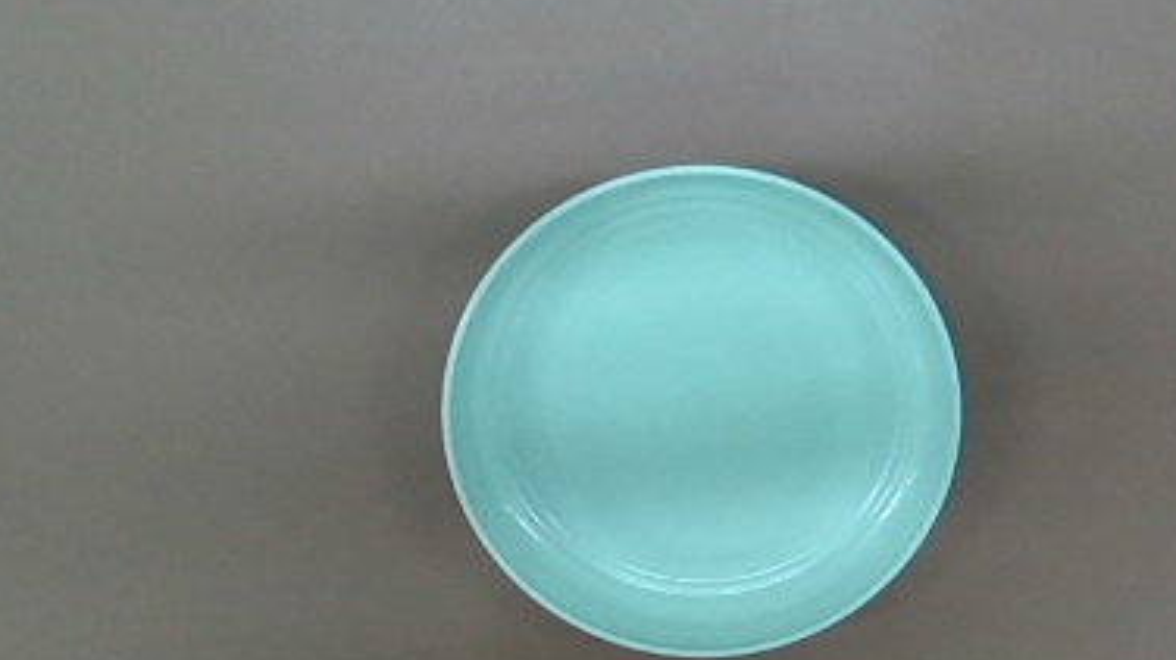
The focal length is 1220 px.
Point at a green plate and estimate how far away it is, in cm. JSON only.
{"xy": [705, 373], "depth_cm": 47.9}
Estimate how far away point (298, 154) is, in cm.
45.8
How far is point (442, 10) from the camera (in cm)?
44.6
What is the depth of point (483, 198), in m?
0.464
